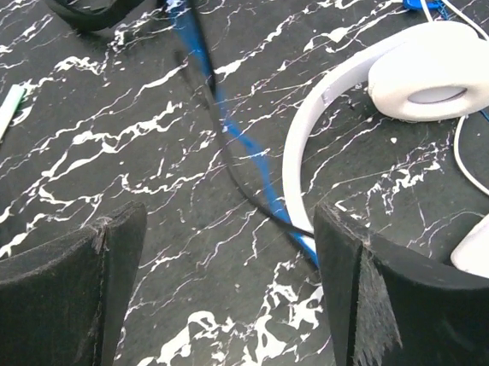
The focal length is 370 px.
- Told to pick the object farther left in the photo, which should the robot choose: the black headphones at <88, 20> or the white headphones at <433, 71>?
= the black headphones
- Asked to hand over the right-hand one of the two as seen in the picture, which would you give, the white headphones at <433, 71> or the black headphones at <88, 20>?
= the white headphones
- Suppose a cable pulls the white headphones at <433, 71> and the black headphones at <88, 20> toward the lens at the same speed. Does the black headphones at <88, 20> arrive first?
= no
